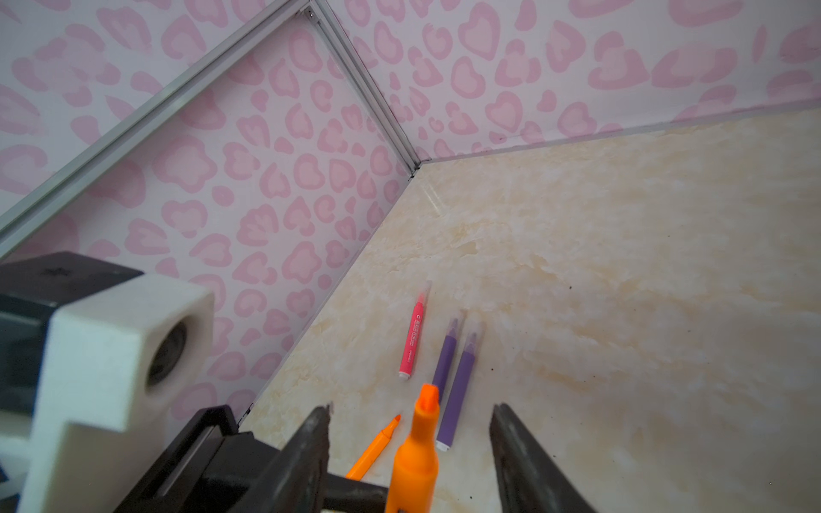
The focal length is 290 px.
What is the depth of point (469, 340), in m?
0.349
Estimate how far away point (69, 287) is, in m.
0.073
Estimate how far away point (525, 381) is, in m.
0.295
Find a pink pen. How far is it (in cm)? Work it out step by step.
Position in the image: (412, 337)
Edges: (404, 377), (424, 287)
Size in pixels = √((424 − 404)² + (377 − 287)²) = 92 px
Physical size ≈ 13.2 cm
Distance = focal length × physical size / size in pixels = 290 × 13.2 / 92 = 41.6 cm
